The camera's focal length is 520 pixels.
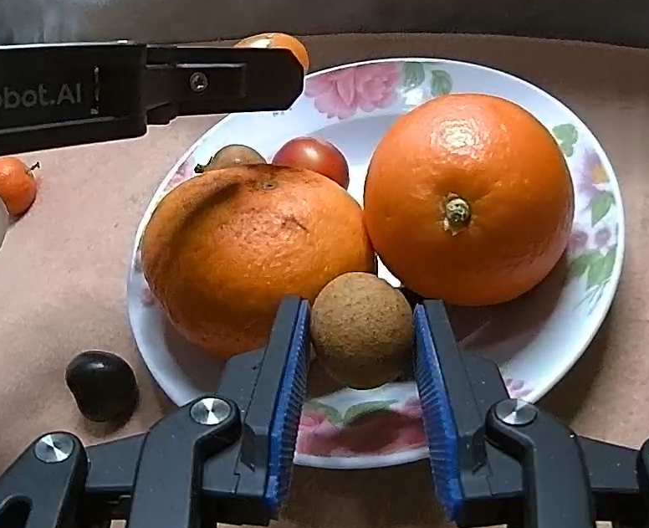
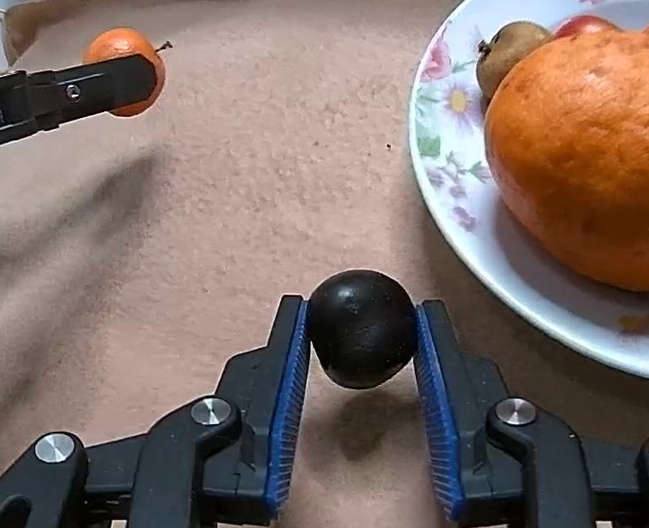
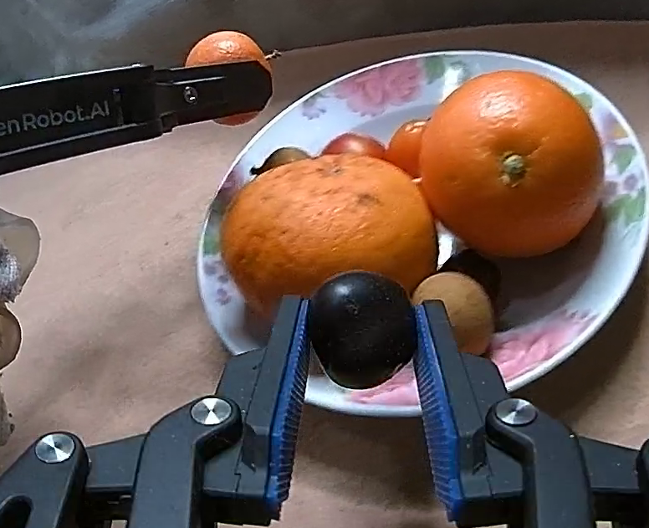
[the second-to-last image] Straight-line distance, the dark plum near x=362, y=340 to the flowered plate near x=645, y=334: 6.5 cm.
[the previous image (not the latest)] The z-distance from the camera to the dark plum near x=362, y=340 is 10.8 cm.
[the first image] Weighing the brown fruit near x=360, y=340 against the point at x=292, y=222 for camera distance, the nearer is the brown fruit near x=360, y=340.
